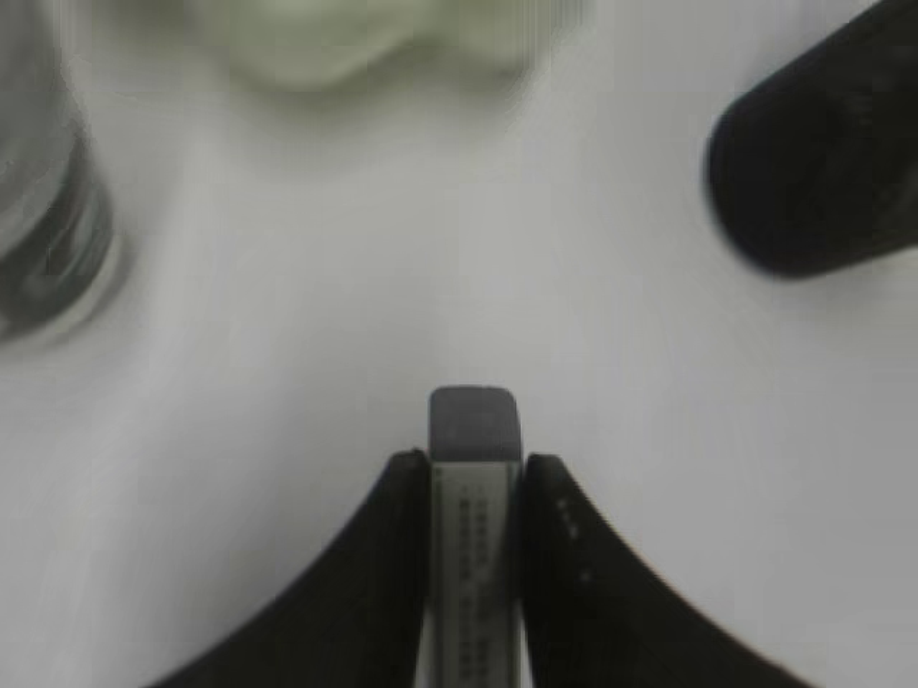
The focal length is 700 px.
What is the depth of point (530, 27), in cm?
28.5
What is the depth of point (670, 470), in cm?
26.9
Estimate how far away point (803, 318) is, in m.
0.30
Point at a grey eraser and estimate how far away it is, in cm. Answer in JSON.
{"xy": [472, 502], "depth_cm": 10.5}
